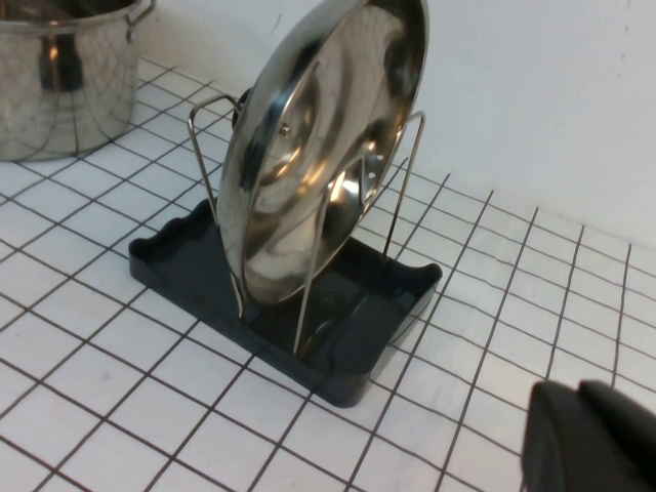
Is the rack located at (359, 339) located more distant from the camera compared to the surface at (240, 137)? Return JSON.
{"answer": true}
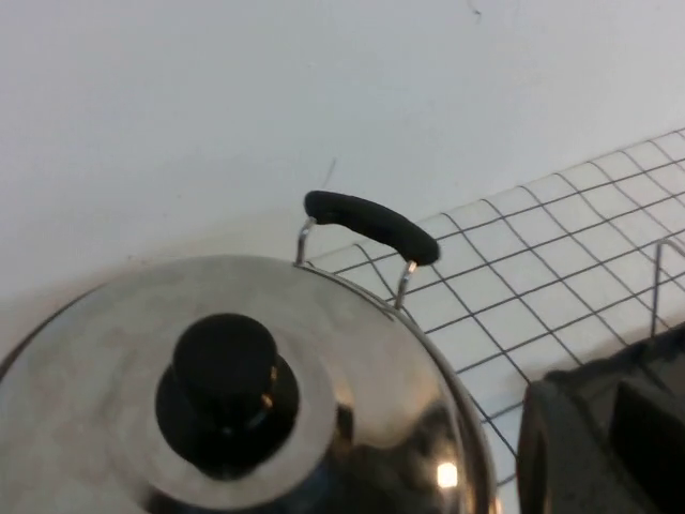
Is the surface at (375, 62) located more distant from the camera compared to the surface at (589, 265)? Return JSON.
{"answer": false}
